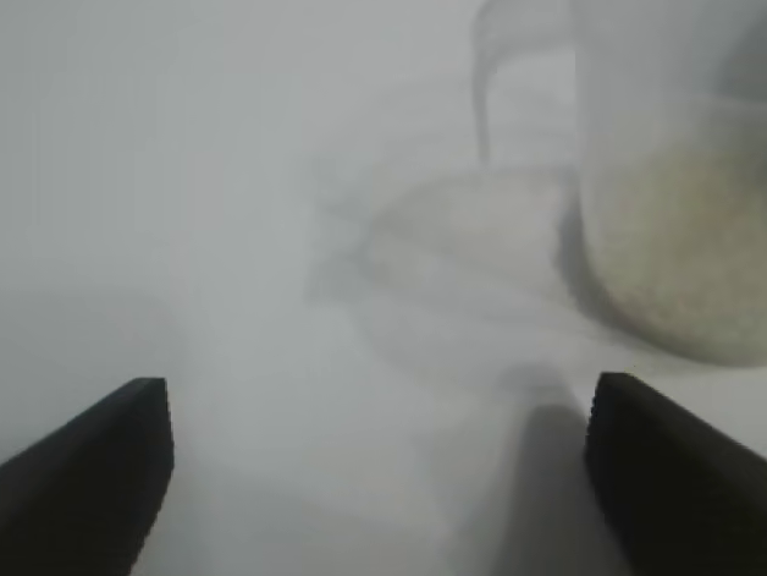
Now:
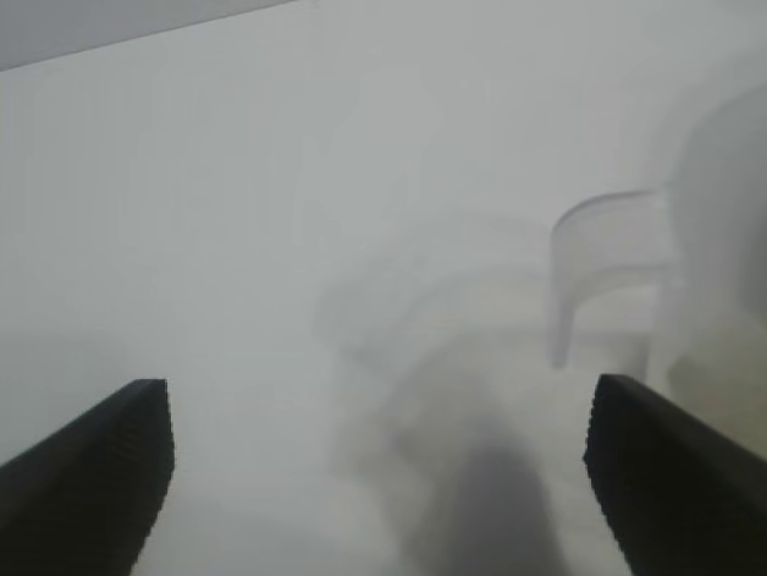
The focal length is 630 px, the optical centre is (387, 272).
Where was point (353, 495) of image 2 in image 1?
[343, 319]
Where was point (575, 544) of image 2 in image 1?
[538, 343]
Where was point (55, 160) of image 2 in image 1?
[63, 58]
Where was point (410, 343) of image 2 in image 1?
[395, 192]
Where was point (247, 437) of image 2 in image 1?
[248, 280]
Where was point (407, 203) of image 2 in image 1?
[394, 70]
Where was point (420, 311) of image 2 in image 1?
[405, 164]
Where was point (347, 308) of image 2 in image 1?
[337, 167]
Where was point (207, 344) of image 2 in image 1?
[210, 206]
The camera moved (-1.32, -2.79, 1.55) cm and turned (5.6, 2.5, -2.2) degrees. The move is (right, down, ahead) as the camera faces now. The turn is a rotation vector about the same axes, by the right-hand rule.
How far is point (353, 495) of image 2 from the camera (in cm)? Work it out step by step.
Same point in image 1: (343, 319)
Lens distortion: small
Without the rotation = (343, 319) rotated by (-5.6, -2.5, 2.2) degrees = (312, 380)
Disparity in y = 380 - 495 = -115 px
Pixels from centre = 380 - 272 = 108 px
Depth = (focal length × move down - pixels from centre × move ahead) / disparity = (630 × (-2.79) - 108 × 1.55) / (-115) = (-1757.7 - 167.4) / (-115) = -1925.1 / (-115) = 16.7 cm
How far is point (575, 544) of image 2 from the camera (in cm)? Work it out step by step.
Same point in image 1: (538, 343)
Lens distortion: small
Without the rotation = (538, 343) rotated by (-5.6, -2.5, 2.2) degrees = (507, 411)
Disparity in y = 411 - 544 = -133 px
Pixels from centre = 411 - 272 = 139 px
Depth = (focal length × move down - pixels from centre × move ahead) / disparity = (630 × (-2.79) - 139 × 1.55) / (-133) = (-1757.7 - 215.45) / (-133) = -1973.15 / (-133) = 14.8 cm
